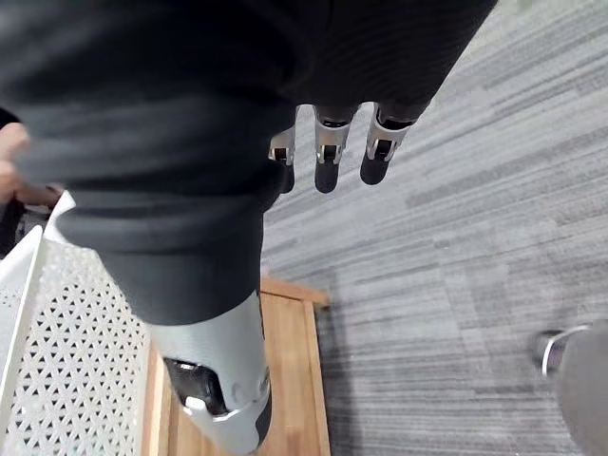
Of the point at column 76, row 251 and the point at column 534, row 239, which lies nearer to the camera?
The point at column 76, row 251.
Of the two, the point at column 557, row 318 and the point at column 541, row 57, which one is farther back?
The point at column 541, row 57.
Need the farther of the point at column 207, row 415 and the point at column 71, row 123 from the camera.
The point at column 207, row 415.
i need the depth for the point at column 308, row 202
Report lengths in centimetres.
About 83.0 cm.
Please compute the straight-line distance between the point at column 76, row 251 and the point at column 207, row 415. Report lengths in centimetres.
About 34.6 cm.
